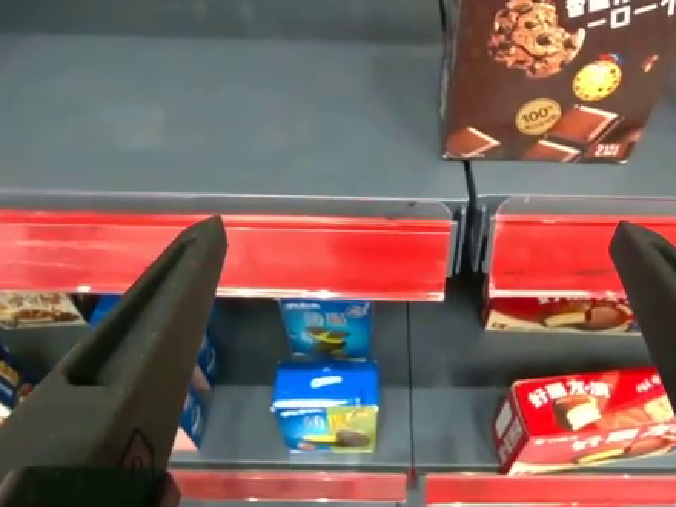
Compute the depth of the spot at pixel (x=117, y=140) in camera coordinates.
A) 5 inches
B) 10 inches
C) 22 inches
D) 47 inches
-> B
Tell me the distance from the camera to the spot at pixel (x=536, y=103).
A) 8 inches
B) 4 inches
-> A
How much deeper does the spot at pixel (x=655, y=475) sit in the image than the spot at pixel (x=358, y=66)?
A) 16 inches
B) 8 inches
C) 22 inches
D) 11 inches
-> B
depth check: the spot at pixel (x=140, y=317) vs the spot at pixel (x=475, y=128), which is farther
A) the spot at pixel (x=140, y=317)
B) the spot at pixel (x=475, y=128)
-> B
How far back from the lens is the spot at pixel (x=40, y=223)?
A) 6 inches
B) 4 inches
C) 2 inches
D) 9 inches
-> D
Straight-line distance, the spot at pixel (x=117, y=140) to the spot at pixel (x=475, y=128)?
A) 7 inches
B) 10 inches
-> A
